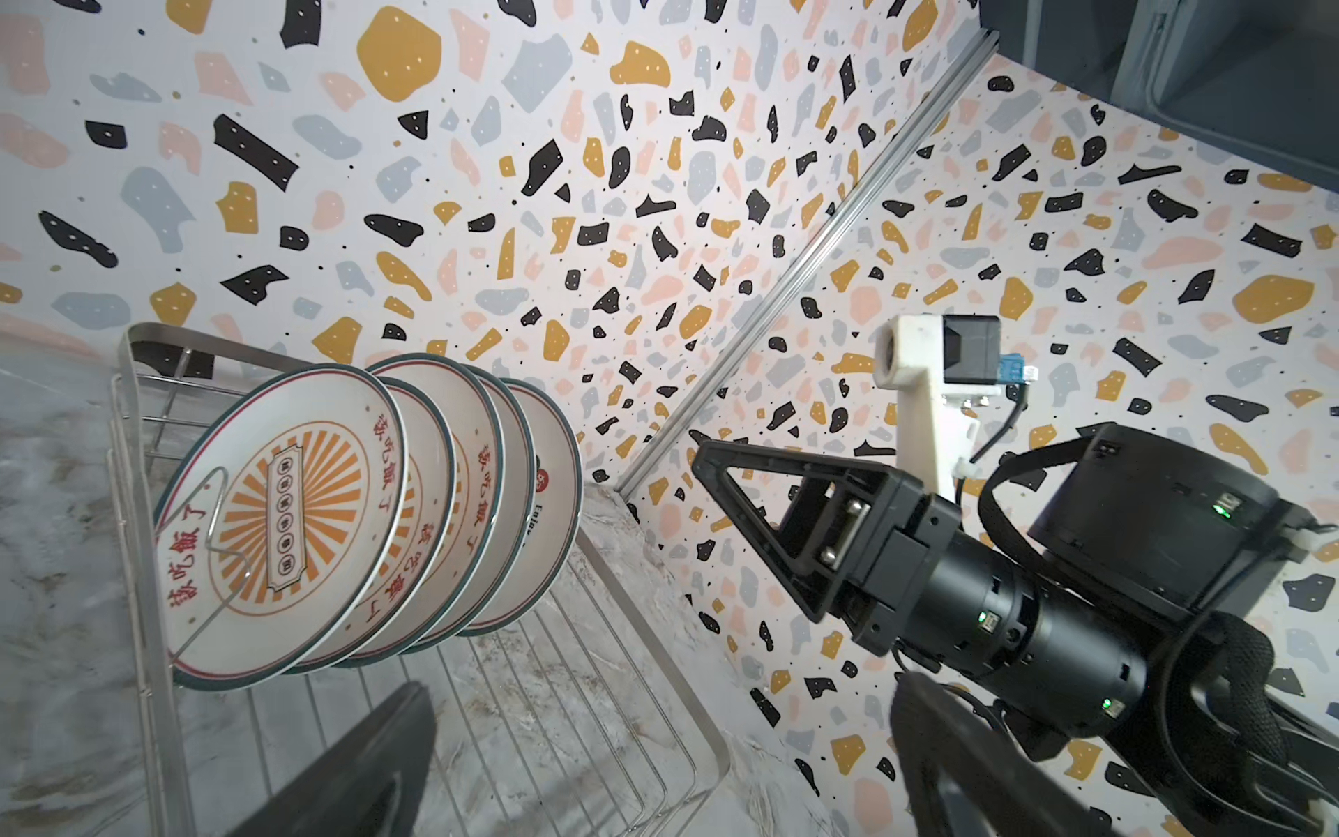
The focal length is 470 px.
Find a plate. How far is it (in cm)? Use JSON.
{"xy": [267, 577], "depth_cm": 26.9}
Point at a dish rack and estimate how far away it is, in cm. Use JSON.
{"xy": [579, 736], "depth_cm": 42.2}
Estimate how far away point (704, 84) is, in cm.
55.6
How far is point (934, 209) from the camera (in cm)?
78.0
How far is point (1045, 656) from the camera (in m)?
0.199
